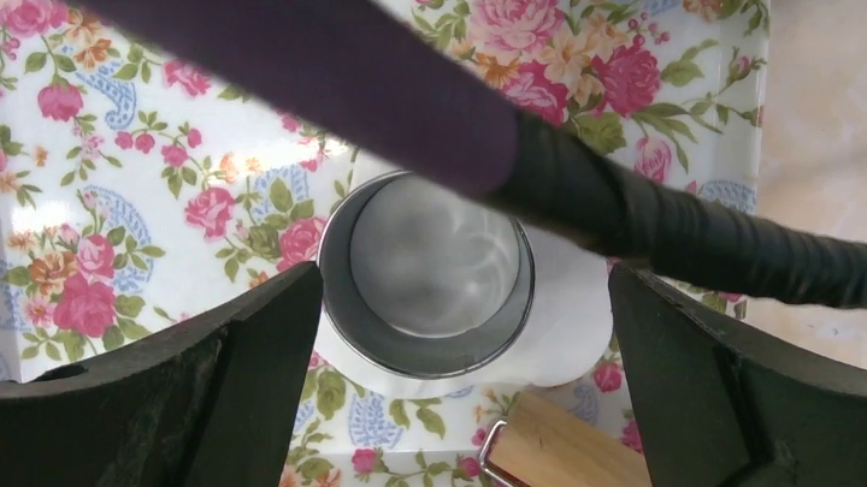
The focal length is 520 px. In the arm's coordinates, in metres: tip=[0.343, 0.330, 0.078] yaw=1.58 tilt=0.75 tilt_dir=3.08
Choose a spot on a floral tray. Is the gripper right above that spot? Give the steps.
Floral tray: at (133, 191)
Spot straight below the gripper: (458, 238)
Error right in the image ≈ -0.124 m
Error up in the image ≈ 0.017 m
Image right, in the arm's axes = (cos(yaw), sin(yaw)) = (cos(1.58), sin(1.58)) = (-0.009, 1.000)
Image up, in the arm's axes = (-sin(yaw), cos(yaw)) = (-1.000, -0.009)
Move = error right × image right + error up × image up = -0.124 × (-0.009, 1.000) + 0.017 × (-1.000, -0.009) = (-0.016, -0.124) m
Goal = tip + move = (0.343, 0.330) + (-0.016, -0.124) = (0.327, 0.206) m
Distance to move = √((-0.016)² + (-0.124)²) = 0.125 m
Lined up (within 0.02 m)? 0.125 ≥ 0.02, so no
